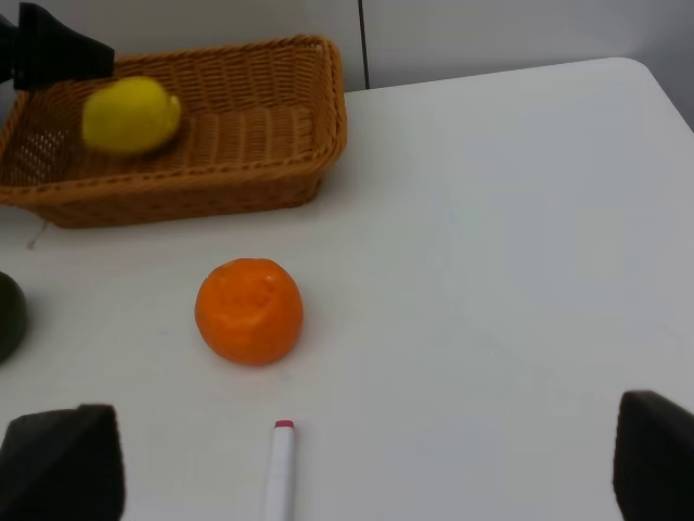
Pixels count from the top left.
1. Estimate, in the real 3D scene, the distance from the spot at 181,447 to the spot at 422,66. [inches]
17.9 inches
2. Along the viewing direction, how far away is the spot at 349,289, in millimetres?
493 millimetres
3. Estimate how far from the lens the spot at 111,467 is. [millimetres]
115 millimetres
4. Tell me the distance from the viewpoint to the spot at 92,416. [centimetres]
10.9 centimetres
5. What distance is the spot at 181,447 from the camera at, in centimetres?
42.0 centimetres
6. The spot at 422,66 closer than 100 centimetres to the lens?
yes
